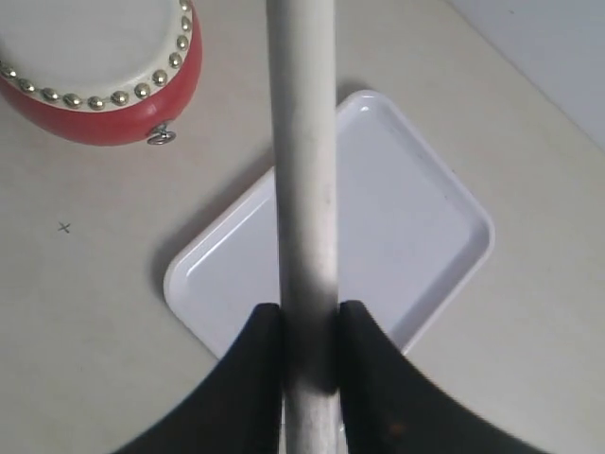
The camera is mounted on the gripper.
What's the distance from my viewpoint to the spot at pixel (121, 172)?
Looks like 36.7 cm.
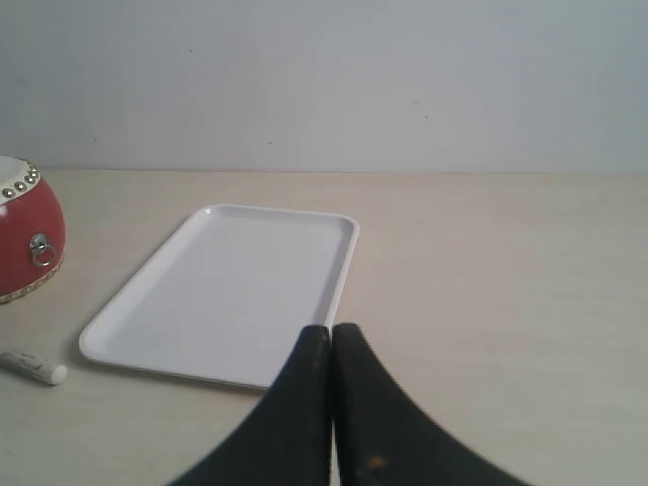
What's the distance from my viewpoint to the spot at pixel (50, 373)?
Looks like 37.9 cm.
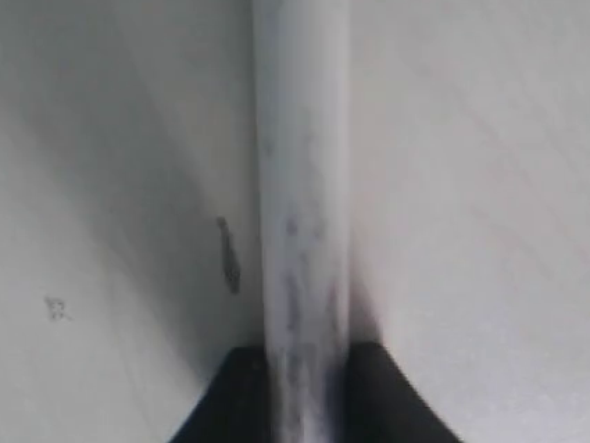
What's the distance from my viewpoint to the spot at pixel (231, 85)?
Looks like 10.9 cm.
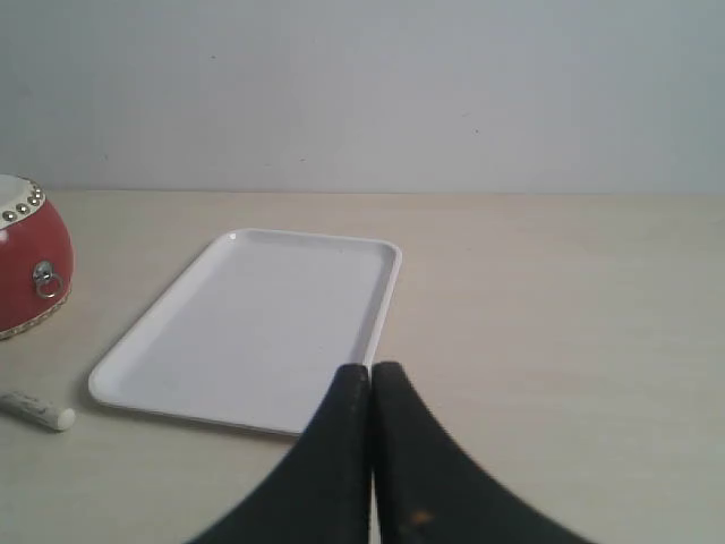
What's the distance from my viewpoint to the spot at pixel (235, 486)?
Looks like 33.5 cm.
